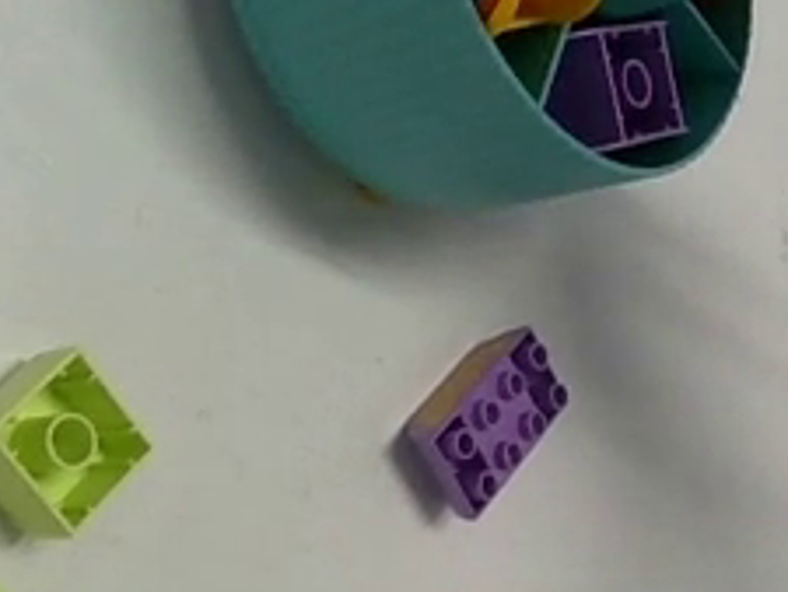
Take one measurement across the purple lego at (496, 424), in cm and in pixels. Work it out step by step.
True span ≈ 3.5 cm
Edge pixels: (444, 377), (527, 453)
Span in pixels = sqrt((527 - 444)^2 + (453 - 377)^2) = 113 px
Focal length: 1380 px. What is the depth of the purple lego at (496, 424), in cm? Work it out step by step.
Depth = focal length * true span / span in pixels = 1380 * 3.5 / 113 = 42.7 cm
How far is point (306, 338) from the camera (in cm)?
40.1
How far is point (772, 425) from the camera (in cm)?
61.1
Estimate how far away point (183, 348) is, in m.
0.367
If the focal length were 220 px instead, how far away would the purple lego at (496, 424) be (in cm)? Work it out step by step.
Depth = focal length * true span / span in pixels = 220 * 3.5 / 113 = 6.8 cm
